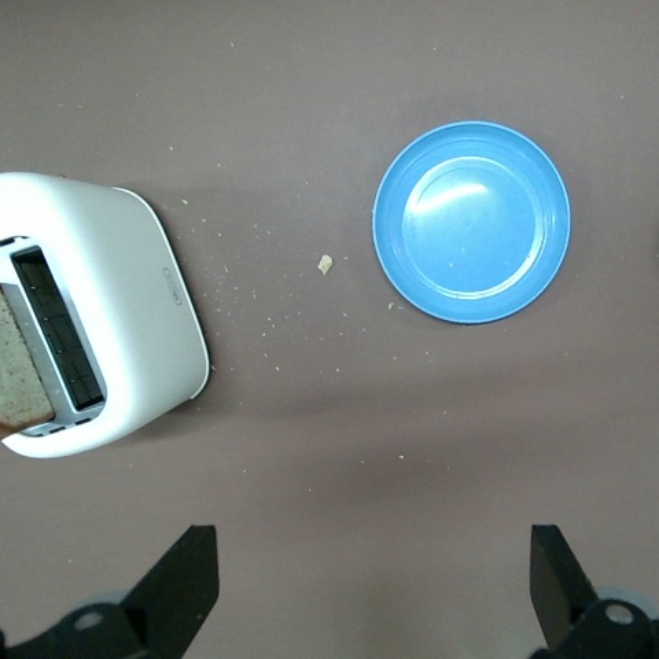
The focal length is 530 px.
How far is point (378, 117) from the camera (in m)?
0.536
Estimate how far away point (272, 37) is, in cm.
52.4
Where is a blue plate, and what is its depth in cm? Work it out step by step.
Pixel: (470, 205)
Opposite edges: (471, 121), (471, 323)
Apparent size = 323 - 121 = 202 px
Actual size ≈ 19.9 cm
Depth = focal length · actual size / apparent size = 530 · 19.9 / 202 = 52.2 cm
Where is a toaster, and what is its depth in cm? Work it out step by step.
Pixel: (80, 257)
Opposite edges: (53, 175), (115, 439)
Apparent size = √((115 - 53)² + (439 - 175)²) = 271 px
Actual size ≈ 21.1 cm
Depth = focal length · actual size / apparent size = 530 · 21.1 / 271 = 41.3 cm
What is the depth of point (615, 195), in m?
0.549
